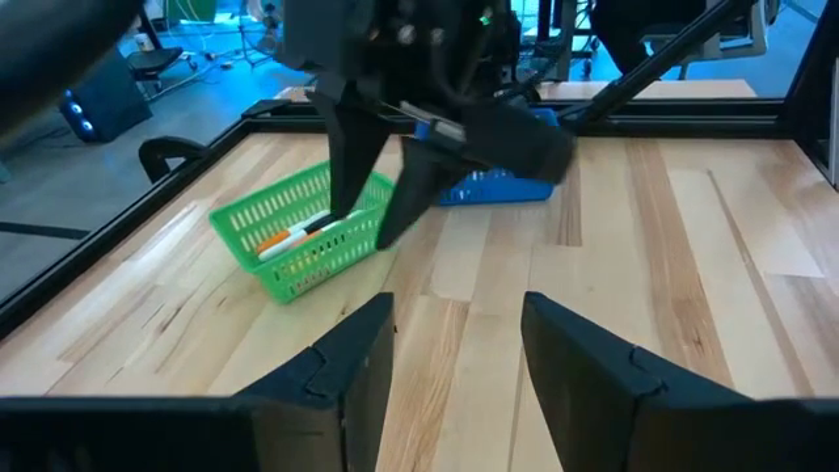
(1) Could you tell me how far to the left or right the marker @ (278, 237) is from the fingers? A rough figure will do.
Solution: left 6 inches
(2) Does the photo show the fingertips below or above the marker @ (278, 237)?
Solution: below
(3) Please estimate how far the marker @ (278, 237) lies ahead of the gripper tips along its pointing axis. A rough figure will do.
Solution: 12 inches
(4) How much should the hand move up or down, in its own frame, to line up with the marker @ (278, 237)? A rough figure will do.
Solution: down 3 inches
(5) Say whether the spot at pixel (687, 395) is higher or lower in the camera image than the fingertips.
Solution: lower
